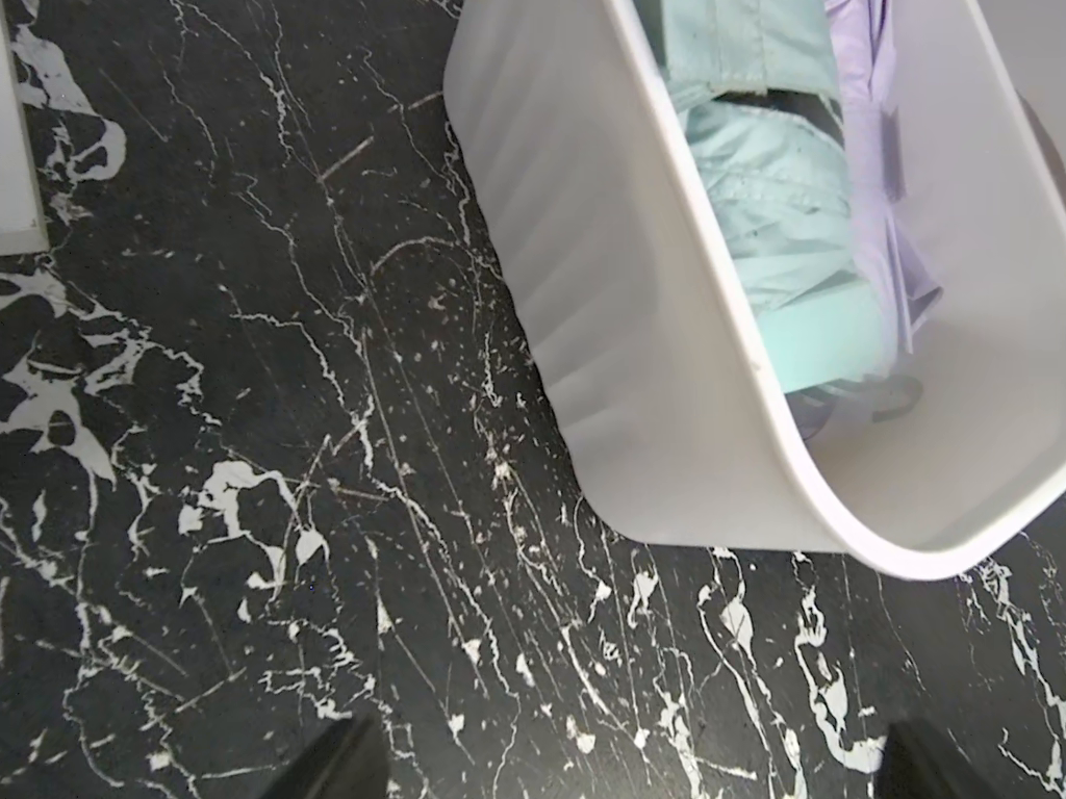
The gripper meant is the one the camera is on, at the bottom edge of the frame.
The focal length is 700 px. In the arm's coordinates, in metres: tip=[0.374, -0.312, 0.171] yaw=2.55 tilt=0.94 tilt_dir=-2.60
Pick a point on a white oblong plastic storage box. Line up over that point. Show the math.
White oblong plastic storage box: at (698, 467)
Going straight down, the gripper lands at: (392, 687)
Error right in the image ~ 0.056 m
Error up in the image ~ 0.055 m
Image right, in the arm's axes = (cos(yaw), sin(yaw)) = (cos(2.55), sin(2.55)) = (-0.830, 0.558)
Image up, in the arm's axes = (-sin(yaw), cos(yaw)) = (-0.558, -0.830)
Move = error right * image right + error up * image up = 0.056 * (-0.830, 0.558) + 0.055 * (-0.558, -0.830) = (-0.077, -0.014) m
Goal = tip + move = (0.374, -0.312) + (-0.077, -0.014) = (0.297, -0.326) m
Length of the move = sqrt((-0.077)**2 + (-0.014)**2) = 0.078 m
Lined up to begin with (within 0.02 m)? 0.078 >= 0.02, so no
